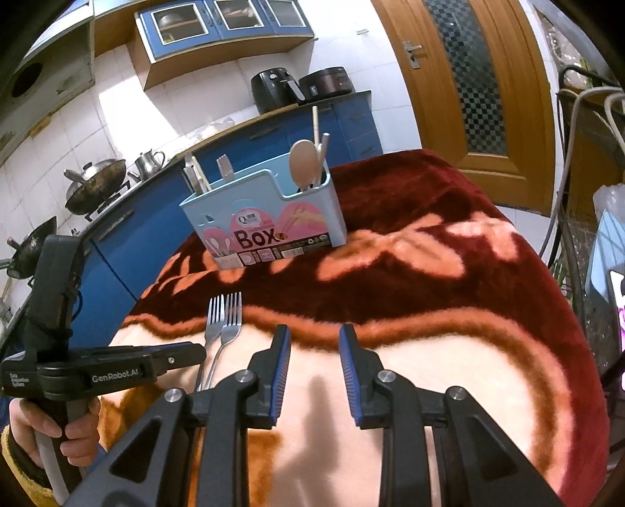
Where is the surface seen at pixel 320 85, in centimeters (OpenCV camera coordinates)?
(3.9, -108.7, 110.0)

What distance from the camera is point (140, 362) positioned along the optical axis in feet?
0.365

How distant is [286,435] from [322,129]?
1.227m

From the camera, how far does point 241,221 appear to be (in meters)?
0.262

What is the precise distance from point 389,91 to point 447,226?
4.629 feet

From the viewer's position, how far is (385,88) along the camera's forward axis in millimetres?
1103

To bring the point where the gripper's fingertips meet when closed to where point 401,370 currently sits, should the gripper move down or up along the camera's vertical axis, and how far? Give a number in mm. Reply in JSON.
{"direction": "down", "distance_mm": 25}

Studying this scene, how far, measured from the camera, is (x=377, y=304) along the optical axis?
0.586 feet

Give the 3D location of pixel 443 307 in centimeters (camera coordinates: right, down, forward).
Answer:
(9.4, 2.6, 15.3)

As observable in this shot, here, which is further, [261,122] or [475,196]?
[261,122]

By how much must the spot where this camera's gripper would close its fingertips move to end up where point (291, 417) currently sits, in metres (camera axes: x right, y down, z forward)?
(-0.015, 0.057, 0.003)

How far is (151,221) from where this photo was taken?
0.636 m

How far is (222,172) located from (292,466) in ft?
0.992

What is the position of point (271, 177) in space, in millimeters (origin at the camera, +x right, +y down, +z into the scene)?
(-42, -94, 225)

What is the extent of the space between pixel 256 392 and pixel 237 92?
1.619 metres

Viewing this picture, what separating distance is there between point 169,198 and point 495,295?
2.759 ft

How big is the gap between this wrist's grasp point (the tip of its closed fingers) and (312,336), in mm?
49

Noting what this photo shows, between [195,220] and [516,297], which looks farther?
[195,220]

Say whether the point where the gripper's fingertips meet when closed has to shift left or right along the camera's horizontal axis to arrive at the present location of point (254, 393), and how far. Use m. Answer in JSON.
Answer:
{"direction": "left", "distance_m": 0.022}

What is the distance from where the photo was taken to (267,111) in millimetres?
1086

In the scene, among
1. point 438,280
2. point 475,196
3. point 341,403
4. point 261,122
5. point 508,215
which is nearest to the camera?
point 341,403

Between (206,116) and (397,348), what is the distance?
1.463m

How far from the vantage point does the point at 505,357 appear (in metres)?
0.105

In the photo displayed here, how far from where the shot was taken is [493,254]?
168mm

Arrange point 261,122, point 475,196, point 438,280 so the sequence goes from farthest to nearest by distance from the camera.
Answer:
point 261,122 → point 475,196 → point 438,280

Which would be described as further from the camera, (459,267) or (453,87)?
(453,87)

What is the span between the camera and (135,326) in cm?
29.2
